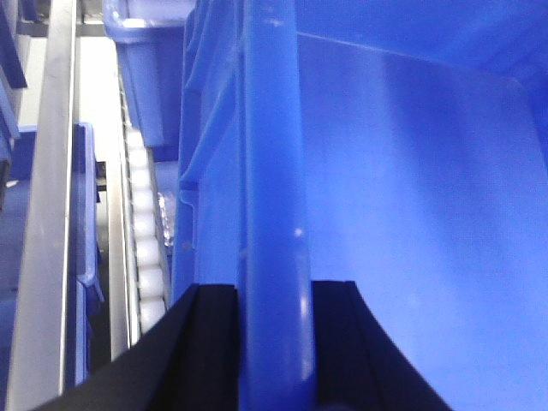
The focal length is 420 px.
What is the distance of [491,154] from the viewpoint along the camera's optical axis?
0.350 metres

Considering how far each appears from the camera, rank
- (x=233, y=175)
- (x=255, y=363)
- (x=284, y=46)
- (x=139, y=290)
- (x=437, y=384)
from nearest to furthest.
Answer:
(x=255, y=363) < (x=284, y=46) < (x=233, y=175) < (x=437, y=384) < (x=139, y=290)

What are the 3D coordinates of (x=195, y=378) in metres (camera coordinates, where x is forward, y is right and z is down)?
(0.076, -0.012, 0.034)

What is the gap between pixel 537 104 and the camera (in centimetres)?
37.5

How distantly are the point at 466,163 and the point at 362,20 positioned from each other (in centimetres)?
13.9

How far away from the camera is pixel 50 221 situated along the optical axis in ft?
1.255

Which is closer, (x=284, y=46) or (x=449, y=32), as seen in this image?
(x=284, y=46)

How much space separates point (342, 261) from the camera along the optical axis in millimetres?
270

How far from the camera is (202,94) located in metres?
0.250

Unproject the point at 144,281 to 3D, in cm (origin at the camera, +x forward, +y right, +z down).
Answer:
(42.8, -12.2, 9.5)

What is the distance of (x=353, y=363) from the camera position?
77mm

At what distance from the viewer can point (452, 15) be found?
33.1 centimetres

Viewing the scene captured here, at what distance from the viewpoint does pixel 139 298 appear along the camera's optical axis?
42.3 cm

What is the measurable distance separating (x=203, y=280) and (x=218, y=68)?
10.7 cm

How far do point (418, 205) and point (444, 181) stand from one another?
0.121ft

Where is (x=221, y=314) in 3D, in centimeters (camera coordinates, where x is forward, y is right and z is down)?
(9.2, -0.9, 2.8)

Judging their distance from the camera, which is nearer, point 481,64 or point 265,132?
point 265,132

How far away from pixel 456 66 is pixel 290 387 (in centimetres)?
36.2

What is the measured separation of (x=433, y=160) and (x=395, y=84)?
0.068m

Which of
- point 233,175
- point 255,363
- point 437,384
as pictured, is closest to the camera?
point 255,363

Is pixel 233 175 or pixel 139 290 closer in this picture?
pixel 233 175

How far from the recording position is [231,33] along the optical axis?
15.3cm

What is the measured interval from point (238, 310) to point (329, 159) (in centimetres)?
21.3
